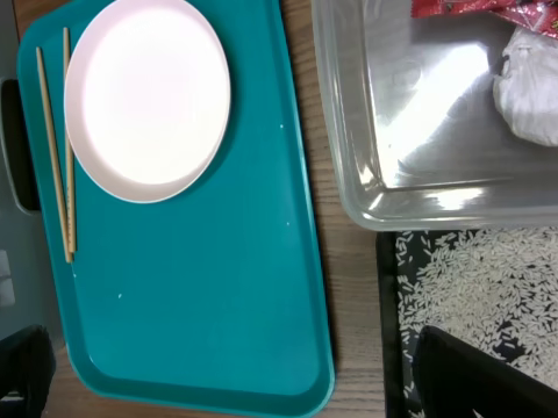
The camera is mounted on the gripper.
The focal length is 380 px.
Operator: how far is the hand from the white tissue at pixel (551,83) at the finger tips
In cm, please.
Robot: 23 centimeters
